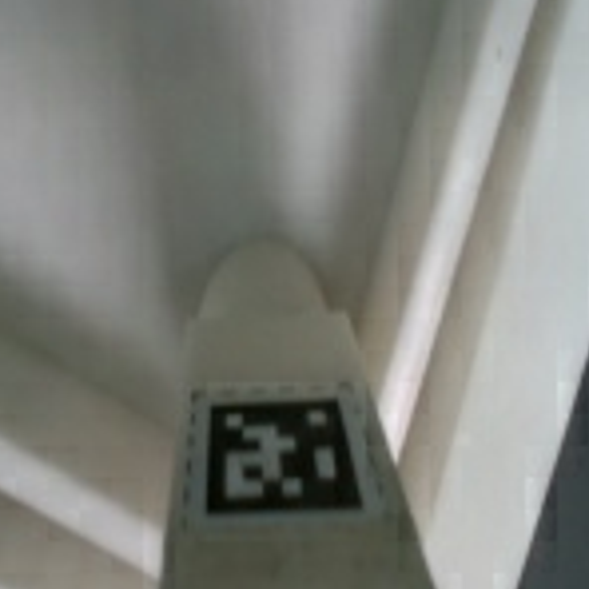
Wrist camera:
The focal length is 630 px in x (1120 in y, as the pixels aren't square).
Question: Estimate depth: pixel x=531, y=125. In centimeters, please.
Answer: 11.6

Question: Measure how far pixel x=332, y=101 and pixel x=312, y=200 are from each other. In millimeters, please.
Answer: 13

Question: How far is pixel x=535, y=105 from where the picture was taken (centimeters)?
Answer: 11.6

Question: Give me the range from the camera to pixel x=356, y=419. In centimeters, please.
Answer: 8.8

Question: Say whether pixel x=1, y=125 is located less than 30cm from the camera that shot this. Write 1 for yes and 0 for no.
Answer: 1

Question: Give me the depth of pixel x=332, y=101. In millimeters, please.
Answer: 140

